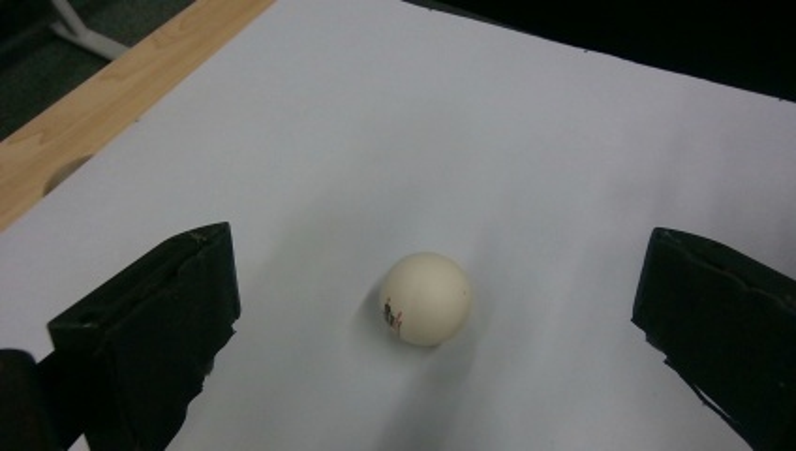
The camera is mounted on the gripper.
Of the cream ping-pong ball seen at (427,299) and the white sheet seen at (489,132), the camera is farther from the white sheet.
